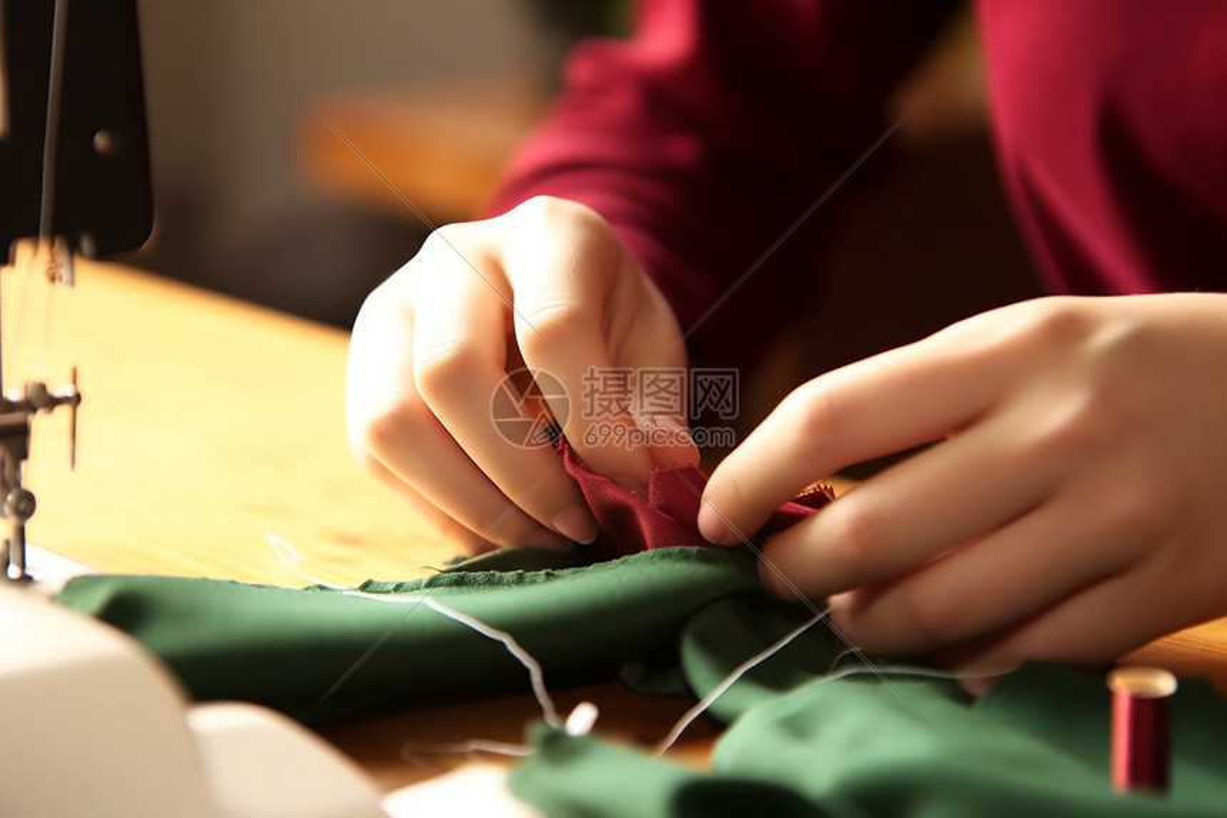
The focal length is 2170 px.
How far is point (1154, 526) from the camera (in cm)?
68.6
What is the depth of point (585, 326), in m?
0.766
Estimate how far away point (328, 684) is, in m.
0.664
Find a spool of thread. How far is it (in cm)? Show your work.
Pixel: (1140, 728)
Endpoints: (1140, 667), (1142, 791)
Span in pixels = √((1142 - 1140)² + (791 - 667)²) = 124 px
Actual span ≈ 3.2 cm
Depth = focal length · actual span / span in pixels = 2170 · 3.2 / 124 = 56.0 cm
